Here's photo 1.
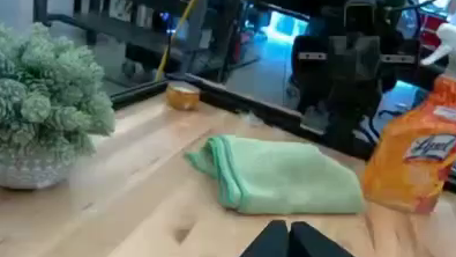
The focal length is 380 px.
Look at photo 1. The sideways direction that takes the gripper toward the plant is left.
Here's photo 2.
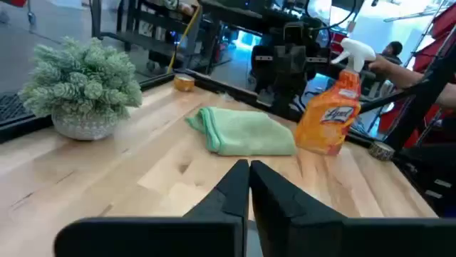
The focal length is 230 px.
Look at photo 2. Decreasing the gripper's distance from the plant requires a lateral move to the left.
